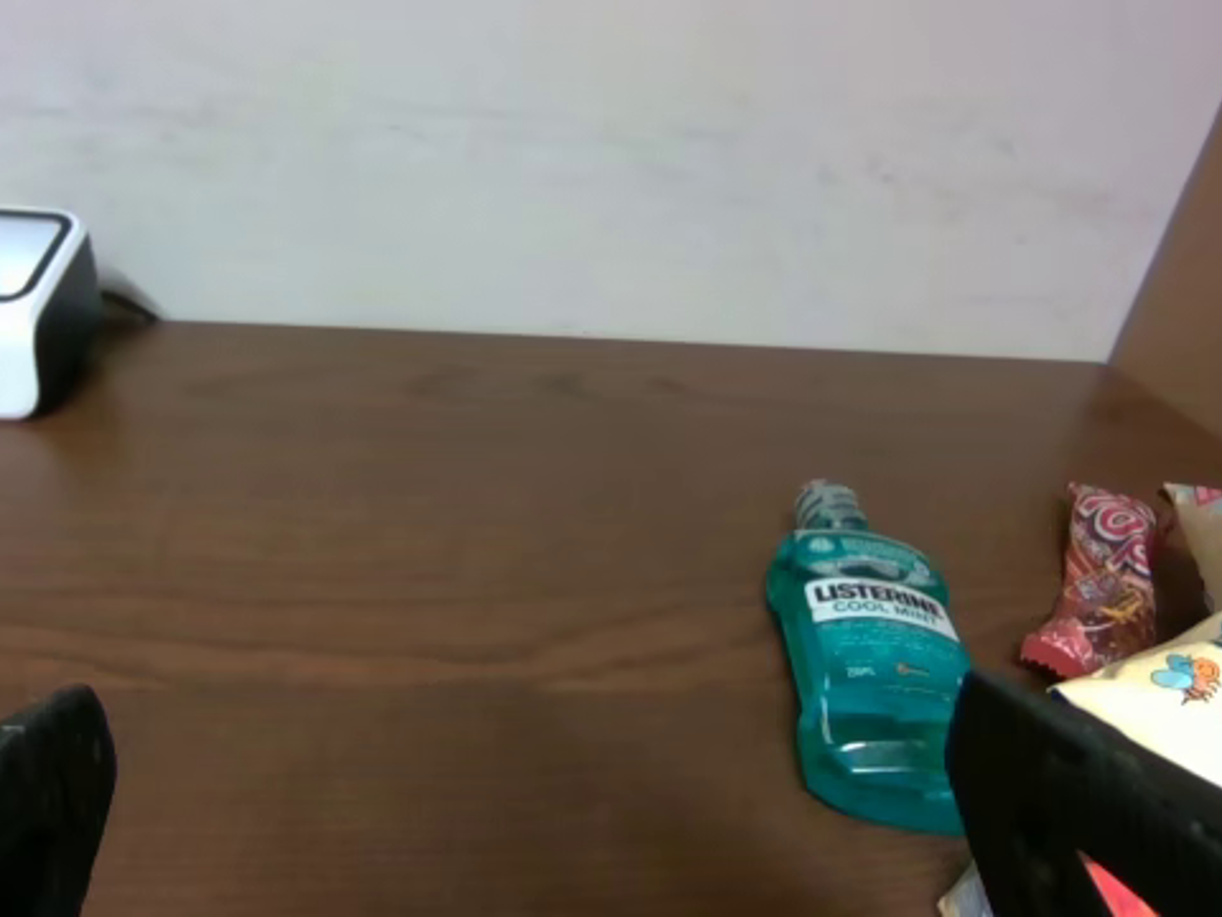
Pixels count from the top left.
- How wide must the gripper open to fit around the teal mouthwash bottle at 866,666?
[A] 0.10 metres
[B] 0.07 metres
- B
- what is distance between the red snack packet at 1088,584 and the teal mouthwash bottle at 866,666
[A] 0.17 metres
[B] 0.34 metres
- A
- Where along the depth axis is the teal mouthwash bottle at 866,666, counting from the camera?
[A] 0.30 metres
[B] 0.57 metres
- A
